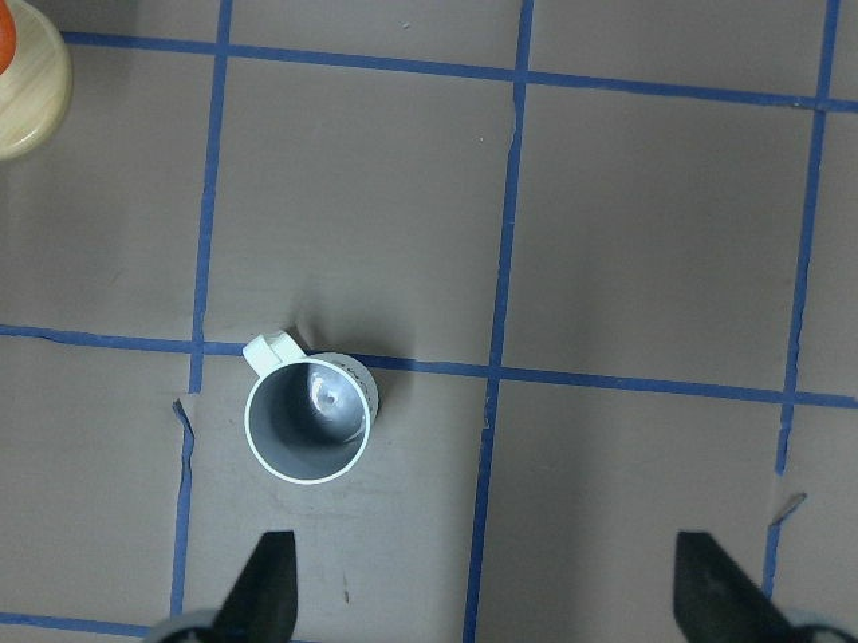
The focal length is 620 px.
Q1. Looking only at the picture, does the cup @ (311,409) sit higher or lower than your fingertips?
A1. higher

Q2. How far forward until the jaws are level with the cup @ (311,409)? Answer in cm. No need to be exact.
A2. 34 cm

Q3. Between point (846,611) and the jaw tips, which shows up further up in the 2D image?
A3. the jaw tips

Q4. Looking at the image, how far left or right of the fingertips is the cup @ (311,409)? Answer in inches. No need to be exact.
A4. left 4 in

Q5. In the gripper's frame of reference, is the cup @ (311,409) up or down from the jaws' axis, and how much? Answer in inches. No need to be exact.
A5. down 2 in

